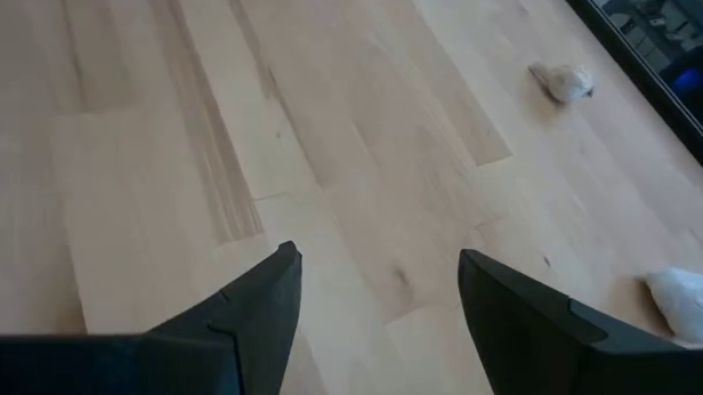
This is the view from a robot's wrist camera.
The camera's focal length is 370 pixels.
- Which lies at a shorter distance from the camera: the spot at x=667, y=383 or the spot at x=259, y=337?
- The spot at x=667, y=383.
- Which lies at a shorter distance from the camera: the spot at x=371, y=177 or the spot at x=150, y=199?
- The spot at x=150, y=199.
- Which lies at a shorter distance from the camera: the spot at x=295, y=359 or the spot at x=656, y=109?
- The spot at x=295, y=359.
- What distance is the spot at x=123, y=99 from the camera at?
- 22.4 cm.
